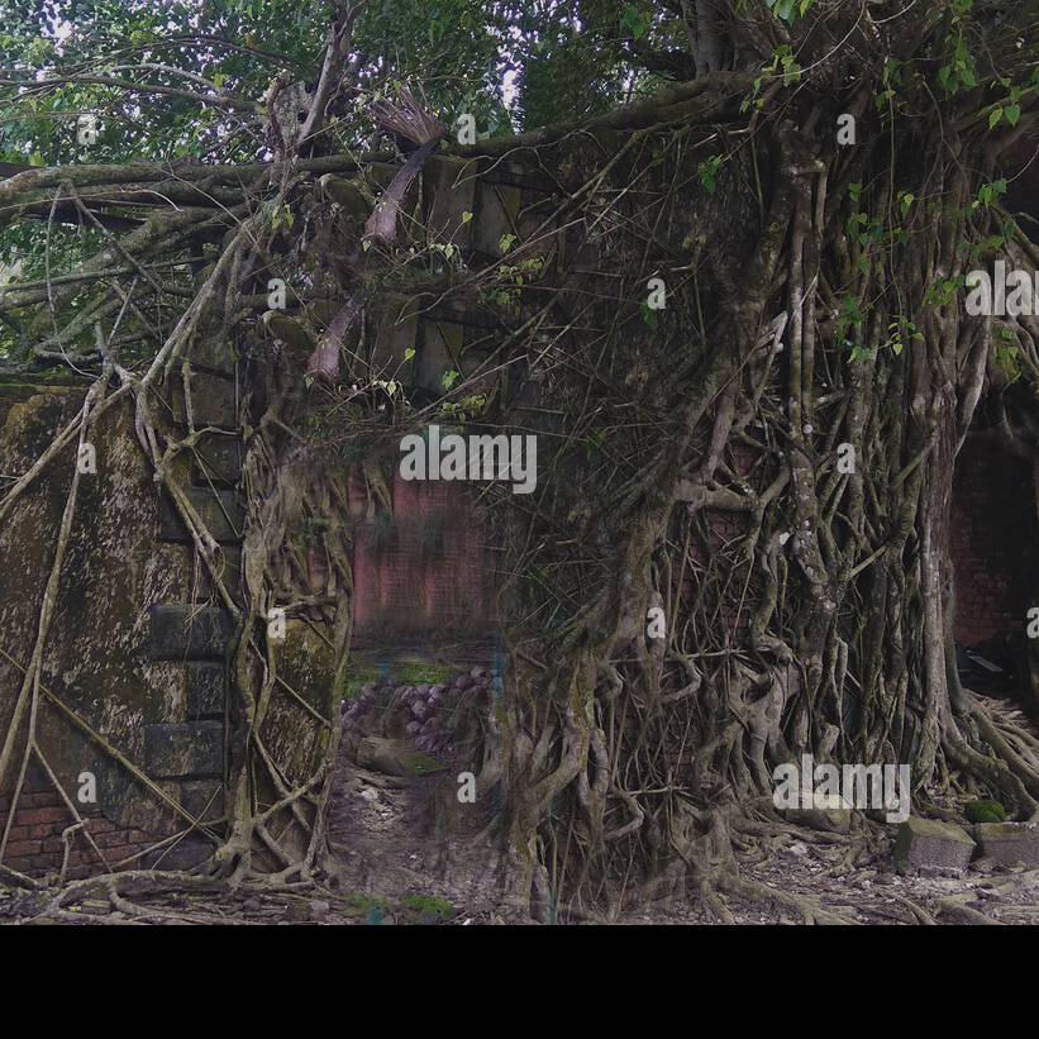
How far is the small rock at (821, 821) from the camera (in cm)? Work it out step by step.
Edge pixels: (781, 813), (852, 823)
True size ≈ 37.9 cm
Size in the image = sqrt((852 - 781)^2 + (823 - 813)^2) = 72 px
Focal length ≈ 1130 px
Depth = focal length * true size / size in the image = 1130 * 37.9 / 72 = 594.8 cm
